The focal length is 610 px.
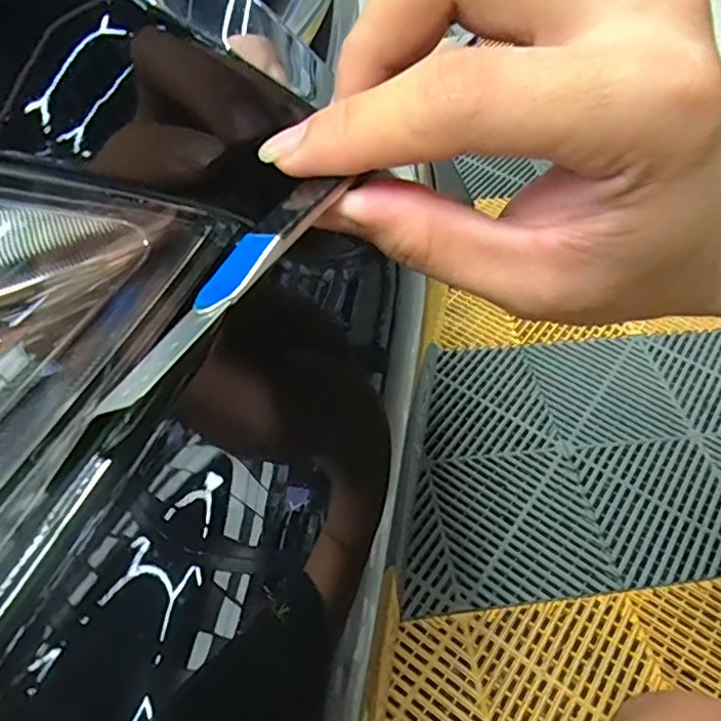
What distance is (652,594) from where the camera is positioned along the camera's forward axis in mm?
720

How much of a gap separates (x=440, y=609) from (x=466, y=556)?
7.2cm

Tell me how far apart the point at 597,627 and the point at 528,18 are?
718 mm

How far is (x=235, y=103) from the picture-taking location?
0.183 m

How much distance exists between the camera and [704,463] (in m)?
0.847

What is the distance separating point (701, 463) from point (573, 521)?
218mm

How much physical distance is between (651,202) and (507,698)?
0.649m

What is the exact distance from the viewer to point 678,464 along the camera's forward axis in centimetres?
83.9

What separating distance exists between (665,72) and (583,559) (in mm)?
725

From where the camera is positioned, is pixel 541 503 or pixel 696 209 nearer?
pixel 696 209

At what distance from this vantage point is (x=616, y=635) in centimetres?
69.1

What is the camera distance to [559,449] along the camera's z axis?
845mm

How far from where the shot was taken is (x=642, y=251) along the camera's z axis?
0.147 m

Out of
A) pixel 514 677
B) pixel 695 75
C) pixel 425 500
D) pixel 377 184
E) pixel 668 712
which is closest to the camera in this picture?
pixel 695 75

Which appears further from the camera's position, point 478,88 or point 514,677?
point 514,677

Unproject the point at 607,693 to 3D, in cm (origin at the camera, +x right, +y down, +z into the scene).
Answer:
(26.3, 35.5, 65.2)

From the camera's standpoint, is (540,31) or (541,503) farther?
(541,503)

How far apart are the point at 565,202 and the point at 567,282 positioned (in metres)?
0.021

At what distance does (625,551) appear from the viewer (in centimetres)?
75.7

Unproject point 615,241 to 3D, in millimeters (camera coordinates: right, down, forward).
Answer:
(61, -29, 147)

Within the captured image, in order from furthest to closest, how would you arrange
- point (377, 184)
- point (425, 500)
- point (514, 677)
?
point (425, 500) > point (514, 677) > point (377, 184)

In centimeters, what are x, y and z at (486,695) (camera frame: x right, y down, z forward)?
(13.3, 35.4, 64.6)

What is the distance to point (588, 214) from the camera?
14.5cm
